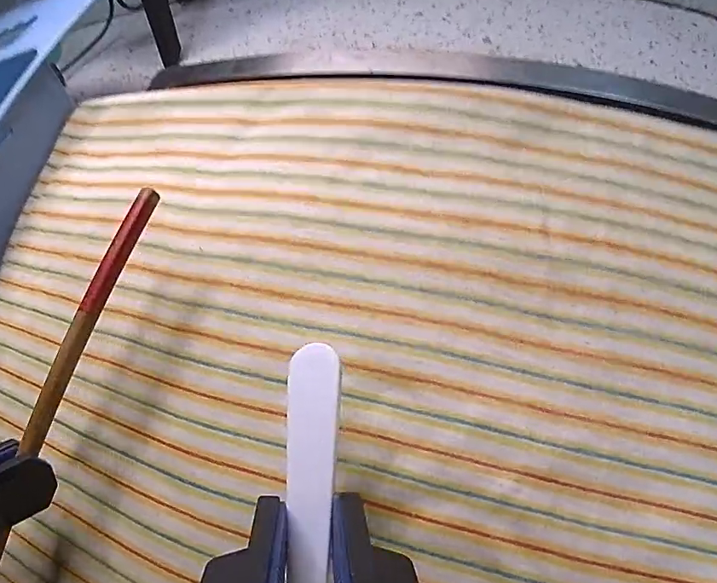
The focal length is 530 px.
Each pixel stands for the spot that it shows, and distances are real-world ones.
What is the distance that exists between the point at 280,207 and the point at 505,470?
0.117 meters

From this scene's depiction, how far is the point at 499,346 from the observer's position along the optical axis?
0.482ft

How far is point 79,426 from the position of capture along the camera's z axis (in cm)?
16.5

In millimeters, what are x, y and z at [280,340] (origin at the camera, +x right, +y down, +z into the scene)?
(-24, 15, 163)

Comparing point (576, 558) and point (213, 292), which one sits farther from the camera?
point (213, 292)

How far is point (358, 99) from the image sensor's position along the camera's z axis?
0.659 ft

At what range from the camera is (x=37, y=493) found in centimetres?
12.8

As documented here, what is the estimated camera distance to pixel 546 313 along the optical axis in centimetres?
14.8

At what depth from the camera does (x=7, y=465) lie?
122 millimetres

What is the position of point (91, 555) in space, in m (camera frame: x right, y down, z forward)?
(-0.088, 0.085, 0.141)

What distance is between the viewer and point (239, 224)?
0.188 metres

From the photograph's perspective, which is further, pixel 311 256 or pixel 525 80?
pixel 525 80

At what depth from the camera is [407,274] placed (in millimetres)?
164

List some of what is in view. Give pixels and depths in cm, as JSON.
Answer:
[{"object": "white plastic spork", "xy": [312, 465], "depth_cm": 11.8}, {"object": "chopstick", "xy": [101, 295], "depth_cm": 15.5}]

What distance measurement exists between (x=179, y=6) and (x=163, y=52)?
93mm

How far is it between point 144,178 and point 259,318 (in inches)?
3.79

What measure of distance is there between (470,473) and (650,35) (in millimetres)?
273

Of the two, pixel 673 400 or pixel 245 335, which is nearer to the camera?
pixel 673 400
